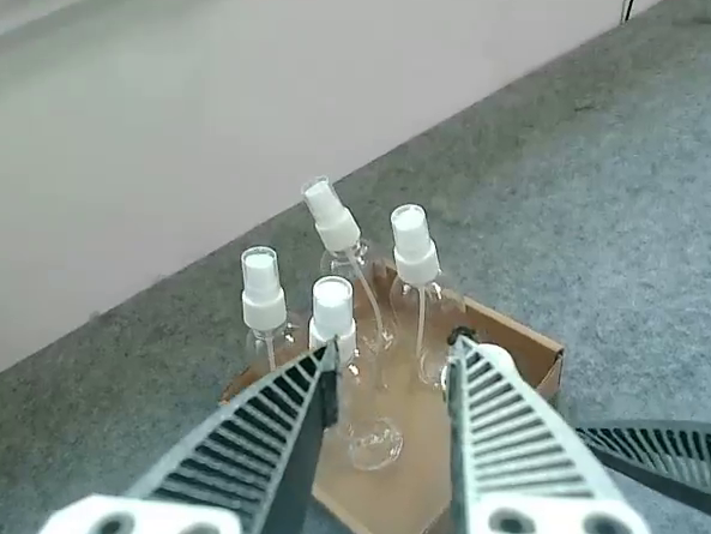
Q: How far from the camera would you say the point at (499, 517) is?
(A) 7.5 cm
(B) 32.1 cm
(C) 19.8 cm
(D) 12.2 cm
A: A
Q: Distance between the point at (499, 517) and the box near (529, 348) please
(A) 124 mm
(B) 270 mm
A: B
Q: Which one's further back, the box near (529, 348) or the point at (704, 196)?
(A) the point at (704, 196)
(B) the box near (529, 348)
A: A
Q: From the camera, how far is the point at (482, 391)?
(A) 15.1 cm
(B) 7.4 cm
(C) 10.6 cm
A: C
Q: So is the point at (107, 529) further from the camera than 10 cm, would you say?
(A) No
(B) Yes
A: A
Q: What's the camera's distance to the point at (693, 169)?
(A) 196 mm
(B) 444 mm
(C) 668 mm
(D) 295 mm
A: B
